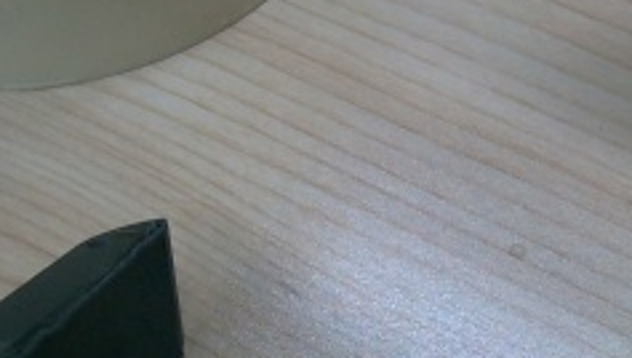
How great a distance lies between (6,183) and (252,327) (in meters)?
0.058

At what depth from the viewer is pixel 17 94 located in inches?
5.18

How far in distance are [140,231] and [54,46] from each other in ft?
0.186

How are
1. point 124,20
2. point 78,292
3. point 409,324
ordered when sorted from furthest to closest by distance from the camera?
point 124,20
point 409,324
point 78,292

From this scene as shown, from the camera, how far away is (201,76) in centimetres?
12.8

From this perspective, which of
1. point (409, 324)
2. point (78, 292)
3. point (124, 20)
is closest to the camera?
point (78, 292)

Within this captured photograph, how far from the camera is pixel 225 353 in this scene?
0.325 feet

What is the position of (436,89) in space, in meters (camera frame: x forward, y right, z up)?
(0.119, 0.025, 0.018)

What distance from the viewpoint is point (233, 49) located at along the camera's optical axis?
0.131 m

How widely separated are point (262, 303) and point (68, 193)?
45 millimetres

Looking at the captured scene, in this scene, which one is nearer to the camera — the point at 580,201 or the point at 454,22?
the point at 580,201

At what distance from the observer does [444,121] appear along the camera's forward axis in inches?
4.51

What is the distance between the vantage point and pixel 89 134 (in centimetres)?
12.5

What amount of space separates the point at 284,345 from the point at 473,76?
66mm

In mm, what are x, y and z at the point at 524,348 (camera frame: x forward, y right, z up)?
(91, 35, -28)

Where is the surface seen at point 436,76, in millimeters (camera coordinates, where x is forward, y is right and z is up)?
(120, 25, 22)

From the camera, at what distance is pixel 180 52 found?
0.131 meters

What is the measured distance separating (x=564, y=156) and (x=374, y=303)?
1.83 inches

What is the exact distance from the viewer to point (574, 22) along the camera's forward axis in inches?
4.81

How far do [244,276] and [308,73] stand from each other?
4.5 cm

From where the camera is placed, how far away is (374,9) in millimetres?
131

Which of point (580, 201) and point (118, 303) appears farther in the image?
point (580, 201)

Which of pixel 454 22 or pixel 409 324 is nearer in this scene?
pixel 409 324
